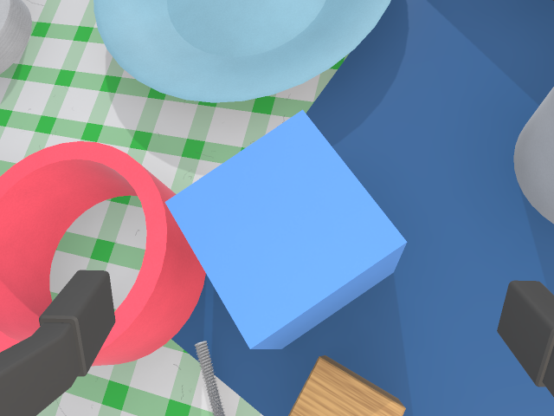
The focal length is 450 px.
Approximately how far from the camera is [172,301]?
0.611 feet

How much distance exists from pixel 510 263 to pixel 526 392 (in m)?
0.052

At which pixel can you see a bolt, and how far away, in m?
(209, 378), 0.194 m

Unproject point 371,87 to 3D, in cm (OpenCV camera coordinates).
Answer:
(4.9, -6.2, 23.0)

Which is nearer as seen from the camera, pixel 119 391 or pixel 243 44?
pixel 119 391

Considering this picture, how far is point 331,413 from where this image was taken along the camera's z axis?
157 millimetres

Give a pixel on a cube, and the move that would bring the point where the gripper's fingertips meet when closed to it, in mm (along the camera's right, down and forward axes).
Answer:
(286,234), offset (-5, -17, 29)

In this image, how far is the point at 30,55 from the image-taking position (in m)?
0.279

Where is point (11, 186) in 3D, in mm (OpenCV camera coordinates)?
(-114, -9, 192)

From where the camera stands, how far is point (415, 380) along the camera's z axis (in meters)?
0.186

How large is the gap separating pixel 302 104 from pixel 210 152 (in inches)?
2.15

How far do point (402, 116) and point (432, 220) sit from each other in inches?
2.16

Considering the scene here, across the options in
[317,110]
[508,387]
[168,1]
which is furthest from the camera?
[168,1]

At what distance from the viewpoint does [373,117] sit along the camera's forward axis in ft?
0.737

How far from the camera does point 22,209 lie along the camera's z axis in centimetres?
20.4

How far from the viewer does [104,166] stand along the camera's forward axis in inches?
7.58

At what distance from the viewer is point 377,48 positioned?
0.236 metres

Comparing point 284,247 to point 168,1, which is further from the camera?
point 168,1

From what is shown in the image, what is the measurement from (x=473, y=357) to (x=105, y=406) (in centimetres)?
16.4
